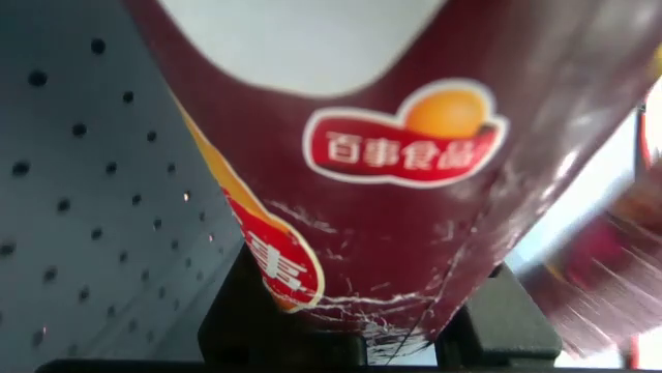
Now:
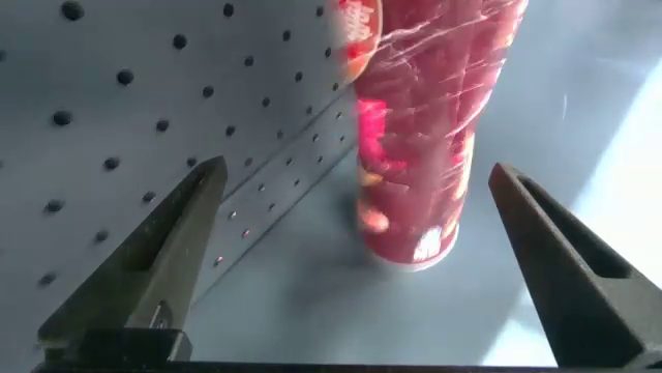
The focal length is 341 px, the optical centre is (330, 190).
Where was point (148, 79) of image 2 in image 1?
[128, 165]
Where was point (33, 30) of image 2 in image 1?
[51, 146]
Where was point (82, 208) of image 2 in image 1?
[70, 274]
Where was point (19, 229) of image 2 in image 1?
[19, 299]
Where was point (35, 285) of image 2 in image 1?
[26, 347]
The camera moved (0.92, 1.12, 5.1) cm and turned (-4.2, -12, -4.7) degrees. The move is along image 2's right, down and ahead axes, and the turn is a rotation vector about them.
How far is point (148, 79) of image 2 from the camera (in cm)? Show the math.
In image 1: (128, 165)
Lens distortion: small
Corrected for the turn = (128, 165) rotated by (4.2, 12, 4.7) degrees = (217, 131)
Disparity in x = 217 − 148 = 69 px
Pixels from centre = 217 − 330 = -113 px
Depth = (focal length × move right − pixels from centre × move ahead) ÷ disparity = (341 × 0.92 − (-113) × 5.1) ÷ 69 = (313.72 − (-576.3)) ÷ 69 = 890.02 ÷ 69 = 12.9 cm
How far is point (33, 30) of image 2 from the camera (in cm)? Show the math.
In image 1: (51, 146)
Lens distortion: small
Corrected for the turn = (51, 146) rotated by (4.2, 12, 4.7) degrees = (156, 110)
Disparity in x = 156 − 33 = 123 px
Pixels from centre = 156 − 330 = -174 px
Depth = (focal length × move right − pixels from centre × move ahead) ÷ disparity = (341 × 0.92 − (-174) × 5.1) ÷ 123 = (313.72 − (-887.4)) ÷ 123 = 1201.12 ÷ 123 = 9.8 cm
